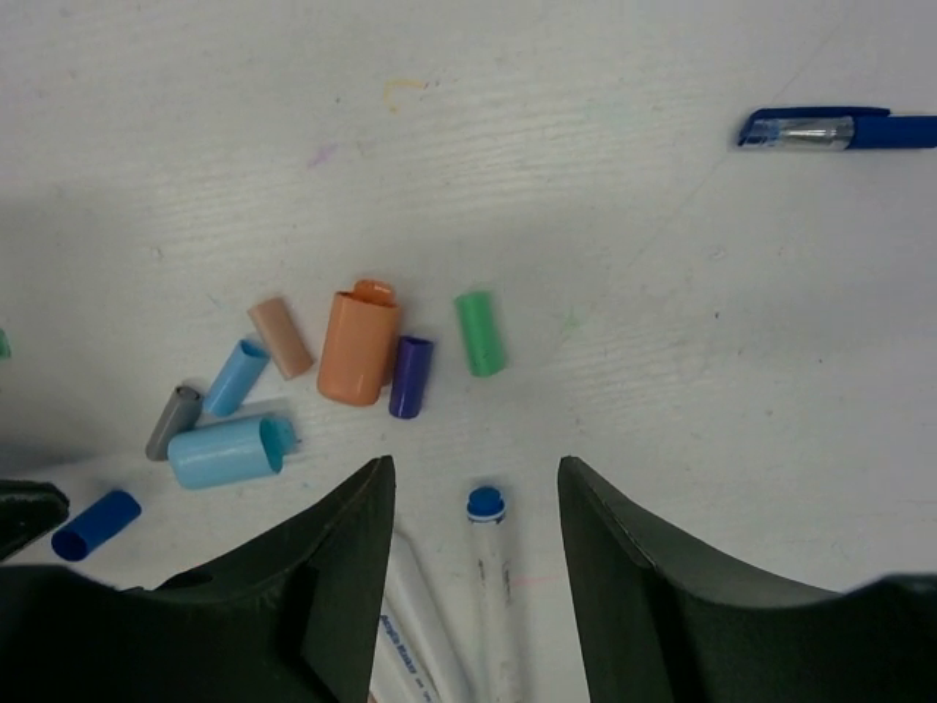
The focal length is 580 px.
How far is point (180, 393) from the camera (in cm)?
22.4
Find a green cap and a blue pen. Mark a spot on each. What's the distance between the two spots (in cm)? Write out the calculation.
Green cap: pixel (473, 306), depth ≈ 20.7 cm
Blue pen: pixel (772, 128), depth ≈ 19.0 cm
Offset across the image ≈ 11.6 cm
Depth offset = 20.7 - 19.0 = 1.7 cm
Total distance = √(offset across the image² + depth offset²) = √(11.6² + 1.7²) = 11.7 cm
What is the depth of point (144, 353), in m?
0.23
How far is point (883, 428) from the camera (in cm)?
22.3
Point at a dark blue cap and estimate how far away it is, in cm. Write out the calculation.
Position in the image: (415, 352)
Opposite edges: (404, 417), (417, 338)
Apparent span = √((417 - 404)² + (417 - 338)²) = 80 px
Real span ≈ 3.1 cm
Distance = focal length × real span / apparent span = 580 × 3.1 / 80 = 22.5 cm
